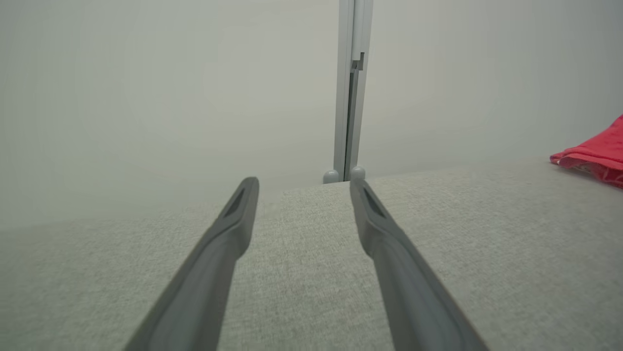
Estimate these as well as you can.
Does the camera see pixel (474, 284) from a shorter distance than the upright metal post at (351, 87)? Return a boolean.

true

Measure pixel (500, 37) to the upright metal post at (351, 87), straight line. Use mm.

Just about 378 millimetres.

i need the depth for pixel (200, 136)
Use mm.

The camera is 474 millimetres from pixel (200, 136).

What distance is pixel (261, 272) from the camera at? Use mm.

The depth is 154 millimetres.

